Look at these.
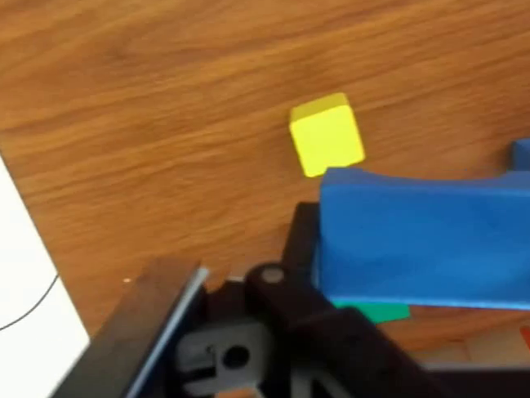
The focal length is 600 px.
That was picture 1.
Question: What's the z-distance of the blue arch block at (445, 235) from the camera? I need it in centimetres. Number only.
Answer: 14.3

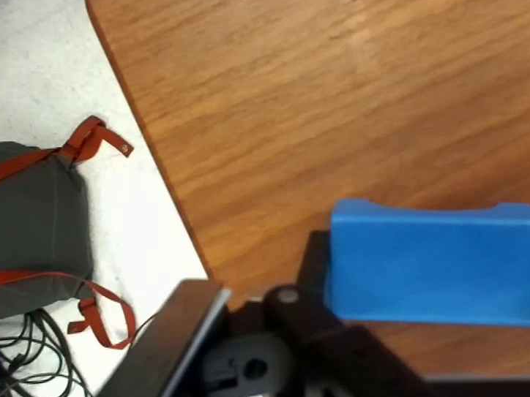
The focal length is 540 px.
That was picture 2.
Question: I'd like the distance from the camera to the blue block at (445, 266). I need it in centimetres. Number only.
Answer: 14.1

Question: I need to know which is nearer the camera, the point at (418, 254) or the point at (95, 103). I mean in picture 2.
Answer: point at (418, 254)

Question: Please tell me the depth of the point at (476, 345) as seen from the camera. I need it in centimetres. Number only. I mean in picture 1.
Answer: 35.4

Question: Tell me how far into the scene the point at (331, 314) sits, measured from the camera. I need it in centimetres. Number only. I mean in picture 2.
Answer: 11.1

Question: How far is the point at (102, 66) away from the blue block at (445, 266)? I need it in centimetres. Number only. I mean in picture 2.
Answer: 97.0

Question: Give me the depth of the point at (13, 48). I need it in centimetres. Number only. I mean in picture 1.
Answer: 30.9

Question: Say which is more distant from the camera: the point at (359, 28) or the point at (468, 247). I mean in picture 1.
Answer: point at (359, 28)

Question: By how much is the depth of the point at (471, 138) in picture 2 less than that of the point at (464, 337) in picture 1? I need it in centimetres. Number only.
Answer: 19.2

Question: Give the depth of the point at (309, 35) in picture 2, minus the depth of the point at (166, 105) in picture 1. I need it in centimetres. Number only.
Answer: -13.6

